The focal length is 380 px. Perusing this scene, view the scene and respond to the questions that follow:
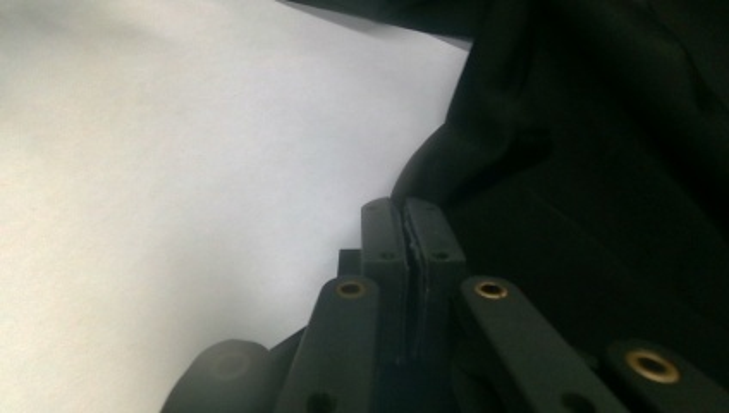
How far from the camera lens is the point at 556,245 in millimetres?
97

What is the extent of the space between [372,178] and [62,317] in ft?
0.338

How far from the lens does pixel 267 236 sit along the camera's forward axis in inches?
4.70

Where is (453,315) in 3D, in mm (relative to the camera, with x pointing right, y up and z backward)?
(18, -22, -74)

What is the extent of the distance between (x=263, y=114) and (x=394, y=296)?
0.310 ft

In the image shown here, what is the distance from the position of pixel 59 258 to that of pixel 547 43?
0.190 metres

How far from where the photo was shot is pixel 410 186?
10.4 cm

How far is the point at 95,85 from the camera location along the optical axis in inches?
5.94

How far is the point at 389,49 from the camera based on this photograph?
15.5 centimetres

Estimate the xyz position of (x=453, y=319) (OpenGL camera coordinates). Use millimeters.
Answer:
(18, -22, -74)

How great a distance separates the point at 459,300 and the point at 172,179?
108mm

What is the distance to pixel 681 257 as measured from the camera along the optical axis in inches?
3.73

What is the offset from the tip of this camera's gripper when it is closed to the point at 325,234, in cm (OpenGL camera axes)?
(-2.1, -0.3, -0.7)

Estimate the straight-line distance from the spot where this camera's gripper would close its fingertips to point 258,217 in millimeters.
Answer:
44

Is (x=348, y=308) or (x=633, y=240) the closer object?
(x=348, y=308)

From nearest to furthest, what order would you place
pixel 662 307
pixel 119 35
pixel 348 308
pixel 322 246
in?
pixel 348 308 < pixel 662 307 < pixel 322 246 < pixel 119 35

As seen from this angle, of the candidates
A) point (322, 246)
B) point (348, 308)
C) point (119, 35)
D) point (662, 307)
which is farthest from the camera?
point (119, 35)

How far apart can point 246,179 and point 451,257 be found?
0.267 feet

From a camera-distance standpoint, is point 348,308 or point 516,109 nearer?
point 348,308

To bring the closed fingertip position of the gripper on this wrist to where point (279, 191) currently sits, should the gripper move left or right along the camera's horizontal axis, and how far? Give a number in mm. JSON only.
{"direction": "left", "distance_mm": 37}

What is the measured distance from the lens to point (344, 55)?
0.154 meters

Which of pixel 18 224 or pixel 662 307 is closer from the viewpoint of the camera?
pixel 662 307

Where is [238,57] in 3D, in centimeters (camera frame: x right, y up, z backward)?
(-5.3, 6.2, -15.5)

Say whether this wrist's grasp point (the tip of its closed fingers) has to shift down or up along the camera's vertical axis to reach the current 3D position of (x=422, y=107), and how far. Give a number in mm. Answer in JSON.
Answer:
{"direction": "up", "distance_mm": 43}

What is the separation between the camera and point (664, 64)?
12.2cm

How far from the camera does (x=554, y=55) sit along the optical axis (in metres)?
0.144

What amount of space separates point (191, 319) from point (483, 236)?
86 mm
